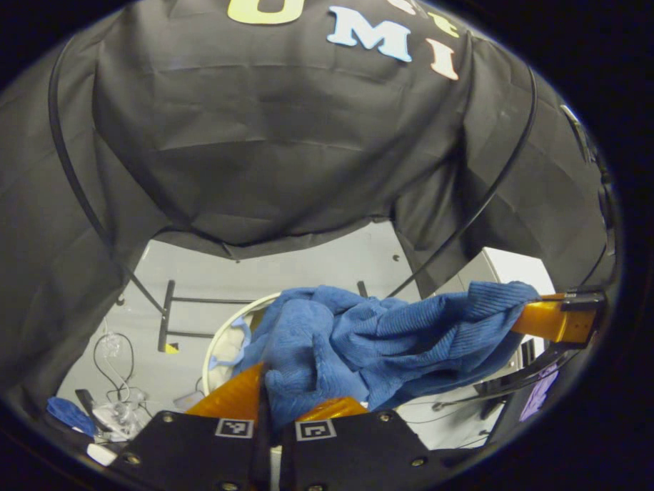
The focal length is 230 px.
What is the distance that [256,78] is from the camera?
1.774ft

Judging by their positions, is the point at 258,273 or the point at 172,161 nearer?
the point at 172,161

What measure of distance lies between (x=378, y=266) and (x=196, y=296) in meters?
0.89

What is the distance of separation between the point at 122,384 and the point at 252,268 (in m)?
0.80

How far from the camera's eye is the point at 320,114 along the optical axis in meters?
0.70

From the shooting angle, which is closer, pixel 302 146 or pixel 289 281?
pixel 302 146

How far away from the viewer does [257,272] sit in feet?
3.04

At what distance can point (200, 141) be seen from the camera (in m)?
0.64

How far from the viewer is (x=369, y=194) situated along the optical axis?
3.606 feet

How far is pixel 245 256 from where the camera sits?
94.9 centimetres

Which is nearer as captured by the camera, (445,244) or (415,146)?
(445,244)

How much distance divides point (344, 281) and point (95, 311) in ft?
3.68

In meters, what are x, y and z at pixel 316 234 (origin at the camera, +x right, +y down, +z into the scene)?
(-0.052, -0.063, 1.169)

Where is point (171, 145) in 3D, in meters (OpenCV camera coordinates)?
(-0.533, -0.422, 0.599)

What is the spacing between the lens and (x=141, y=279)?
69.3cm

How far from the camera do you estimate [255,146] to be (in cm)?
72.2

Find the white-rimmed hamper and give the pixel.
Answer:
[223,330]

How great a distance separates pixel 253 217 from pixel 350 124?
600mm

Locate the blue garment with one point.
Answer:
(380, 339)
